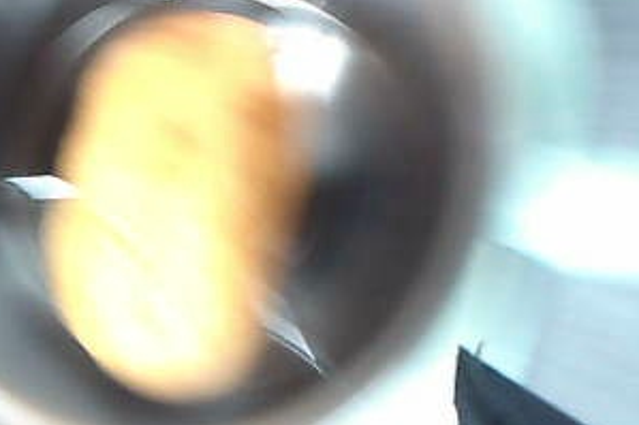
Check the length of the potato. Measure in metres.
0.09 m
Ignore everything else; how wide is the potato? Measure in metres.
0.06 m
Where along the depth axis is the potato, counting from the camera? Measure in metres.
0.22 m
